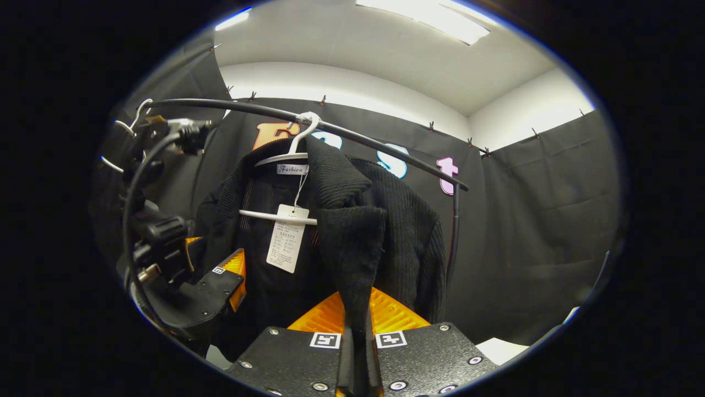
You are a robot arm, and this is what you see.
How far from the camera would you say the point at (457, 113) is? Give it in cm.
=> 160.0 cm
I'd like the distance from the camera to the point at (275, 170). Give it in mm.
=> 261 mm
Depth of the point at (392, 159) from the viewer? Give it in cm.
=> 96.6 cm
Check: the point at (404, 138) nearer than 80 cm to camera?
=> no
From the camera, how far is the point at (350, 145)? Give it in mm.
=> 955 mm
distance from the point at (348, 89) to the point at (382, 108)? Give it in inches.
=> 16.5 in
